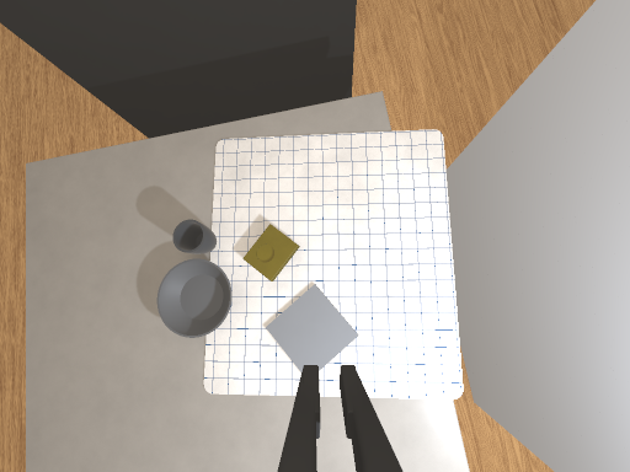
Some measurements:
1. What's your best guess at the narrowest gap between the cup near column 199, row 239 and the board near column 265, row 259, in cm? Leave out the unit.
5.2
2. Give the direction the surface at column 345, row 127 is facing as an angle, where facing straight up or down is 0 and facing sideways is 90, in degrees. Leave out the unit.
2
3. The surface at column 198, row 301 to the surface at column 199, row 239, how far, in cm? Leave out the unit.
10.0
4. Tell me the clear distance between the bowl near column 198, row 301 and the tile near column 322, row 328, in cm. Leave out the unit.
6.0
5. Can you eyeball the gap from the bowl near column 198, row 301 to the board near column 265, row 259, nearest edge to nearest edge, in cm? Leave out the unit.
3.4
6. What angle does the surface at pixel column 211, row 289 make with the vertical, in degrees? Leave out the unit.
90
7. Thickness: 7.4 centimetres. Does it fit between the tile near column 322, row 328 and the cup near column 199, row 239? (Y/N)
Y.
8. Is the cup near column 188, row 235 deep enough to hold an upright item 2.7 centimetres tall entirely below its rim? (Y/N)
Y.
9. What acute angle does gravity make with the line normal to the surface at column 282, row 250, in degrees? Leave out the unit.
1
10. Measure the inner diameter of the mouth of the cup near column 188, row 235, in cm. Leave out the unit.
4.3
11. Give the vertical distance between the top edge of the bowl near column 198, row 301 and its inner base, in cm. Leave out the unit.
2.5
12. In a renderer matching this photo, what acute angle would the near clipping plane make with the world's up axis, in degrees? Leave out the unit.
79
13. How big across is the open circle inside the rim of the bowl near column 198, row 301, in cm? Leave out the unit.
11.0
